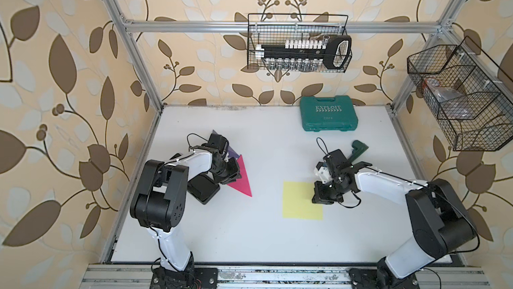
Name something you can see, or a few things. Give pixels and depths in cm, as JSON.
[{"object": "aluminium front rail", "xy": [305, 282], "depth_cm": 75.9}, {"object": "black socket holder tool", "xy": [331, 52], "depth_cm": 85.5}, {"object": "plastic bag in basket", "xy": [452, 103], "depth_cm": 71.1}, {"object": "green tool case", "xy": [328, 112], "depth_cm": 113.8}]
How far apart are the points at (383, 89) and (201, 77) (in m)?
0.87
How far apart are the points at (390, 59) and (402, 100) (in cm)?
25.1
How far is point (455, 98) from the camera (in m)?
0.69
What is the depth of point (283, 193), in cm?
94.3
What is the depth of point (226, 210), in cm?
115.2
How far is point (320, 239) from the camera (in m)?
0.86
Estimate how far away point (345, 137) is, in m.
1.10
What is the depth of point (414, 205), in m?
0.47
